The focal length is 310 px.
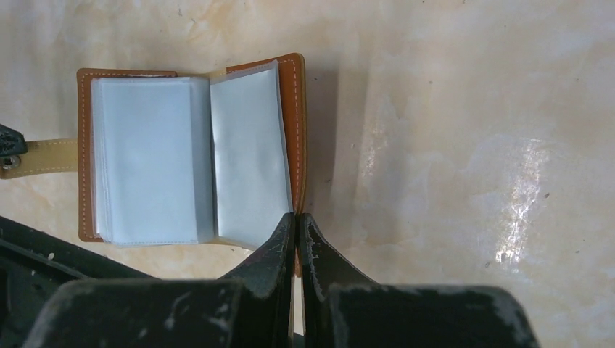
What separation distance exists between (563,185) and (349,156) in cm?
9.3

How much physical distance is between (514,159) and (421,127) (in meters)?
0.042

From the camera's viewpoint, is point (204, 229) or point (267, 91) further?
point (204, 229)

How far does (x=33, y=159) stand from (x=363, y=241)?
0.677 ft

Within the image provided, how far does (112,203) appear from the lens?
0.174m

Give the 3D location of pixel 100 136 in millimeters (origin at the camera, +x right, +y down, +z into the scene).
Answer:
(-115, -22, 172)

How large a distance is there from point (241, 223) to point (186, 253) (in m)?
0.065

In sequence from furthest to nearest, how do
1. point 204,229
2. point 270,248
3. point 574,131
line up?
point 204,229, point 574,131, point 270,248

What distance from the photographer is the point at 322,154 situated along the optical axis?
168mm

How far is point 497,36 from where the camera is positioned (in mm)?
135

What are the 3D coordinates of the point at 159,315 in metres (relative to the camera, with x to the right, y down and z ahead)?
(-0.015, 0.014, 0.031)

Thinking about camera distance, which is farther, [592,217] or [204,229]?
[204,229]

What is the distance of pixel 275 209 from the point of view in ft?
0.507

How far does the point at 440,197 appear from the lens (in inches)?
5.87

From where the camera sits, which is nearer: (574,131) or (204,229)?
(574,131)

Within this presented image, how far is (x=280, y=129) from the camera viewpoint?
0.147 meters

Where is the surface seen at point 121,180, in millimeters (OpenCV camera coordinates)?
(-104, 3, 174)

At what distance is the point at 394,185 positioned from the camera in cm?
15.6

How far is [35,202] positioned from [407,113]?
0.992ft

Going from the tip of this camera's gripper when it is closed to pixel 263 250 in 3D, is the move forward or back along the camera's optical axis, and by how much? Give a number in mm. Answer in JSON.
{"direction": "back", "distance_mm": 52}

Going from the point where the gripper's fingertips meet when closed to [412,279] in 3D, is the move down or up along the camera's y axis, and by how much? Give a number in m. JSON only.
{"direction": "down", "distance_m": 0.032}

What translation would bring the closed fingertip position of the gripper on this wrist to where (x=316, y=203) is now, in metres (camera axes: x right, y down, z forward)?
(0.009, -0.006, 0.023)

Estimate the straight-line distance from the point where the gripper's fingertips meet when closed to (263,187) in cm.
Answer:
2.5

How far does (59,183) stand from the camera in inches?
9.73

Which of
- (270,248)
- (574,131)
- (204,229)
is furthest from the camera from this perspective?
(204,229)

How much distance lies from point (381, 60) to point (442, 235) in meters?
0.090

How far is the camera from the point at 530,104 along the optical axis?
13.3 centimetres
